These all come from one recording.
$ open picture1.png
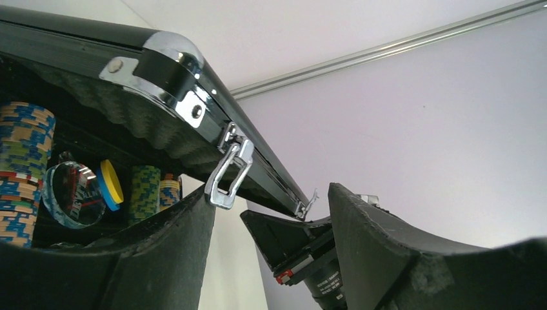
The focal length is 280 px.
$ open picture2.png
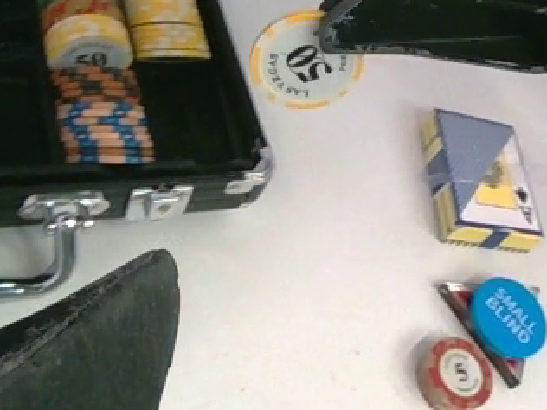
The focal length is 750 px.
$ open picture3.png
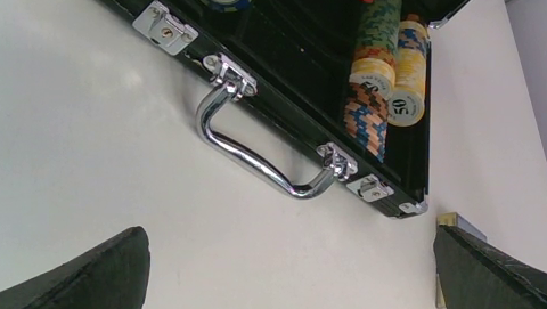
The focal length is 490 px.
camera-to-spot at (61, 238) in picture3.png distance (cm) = 22.2
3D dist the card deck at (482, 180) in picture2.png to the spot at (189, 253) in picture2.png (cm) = 19.0
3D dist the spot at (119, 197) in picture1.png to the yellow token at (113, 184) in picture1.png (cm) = 1.6
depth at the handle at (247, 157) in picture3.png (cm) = 30.5
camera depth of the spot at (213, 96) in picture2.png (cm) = 41.4
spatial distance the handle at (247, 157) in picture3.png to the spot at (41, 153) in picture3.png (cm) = 11.8
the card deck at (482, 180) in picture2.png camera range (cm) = 45.7
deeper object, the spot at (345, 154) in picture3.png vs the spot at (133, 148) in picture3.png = spot at (345, 154) in picture3.png
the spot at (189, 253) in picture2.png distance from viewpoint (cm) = 38.8
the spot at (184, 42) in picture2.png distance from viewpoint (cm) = 40.5
